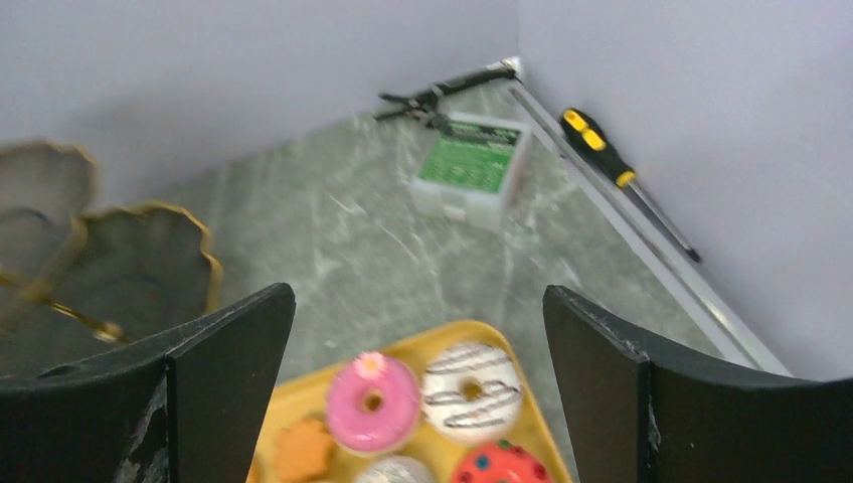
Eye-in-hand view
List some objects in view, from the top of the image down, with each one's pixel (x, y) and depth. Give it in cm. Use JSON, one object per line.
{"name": "black clamp", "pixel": [421, 107], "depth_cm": 50.5}
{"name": "yellow black screwdriver", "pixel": [581, 132], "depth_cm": 44.4}
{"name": "metal rod", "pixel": [565, 151], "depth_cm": 45.7}
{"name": "clear plastic box", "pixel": [472, 172], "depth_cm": 38.8}
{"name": "white round pastry", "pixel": [472, 392], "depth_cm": 29.8}
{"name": "yellow tray", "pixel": [291, 401], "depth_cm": 33.2}
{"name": "pink donut", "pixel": [372, 404], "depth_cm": 31.4}
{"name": "orange cookie", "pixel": [306, 448], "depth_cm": 29.8}

